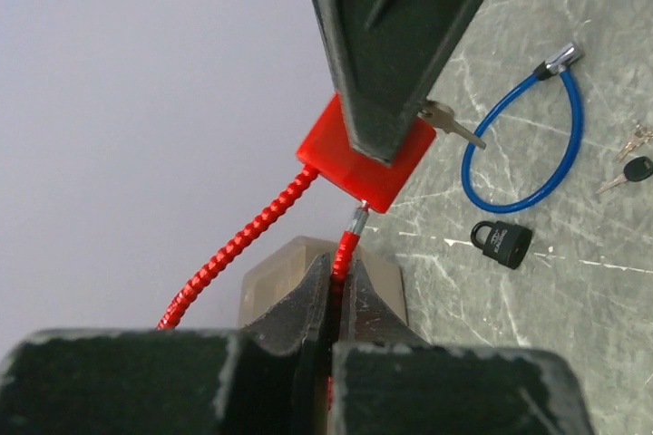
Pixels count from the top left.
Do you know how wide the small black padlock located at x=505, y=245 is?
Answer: 5.0 centimeters
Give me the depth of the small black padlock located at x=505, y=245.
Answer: 51.0 centimeters
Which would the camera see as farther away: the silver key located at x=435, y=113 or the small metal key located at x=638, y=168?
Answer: The small metal key
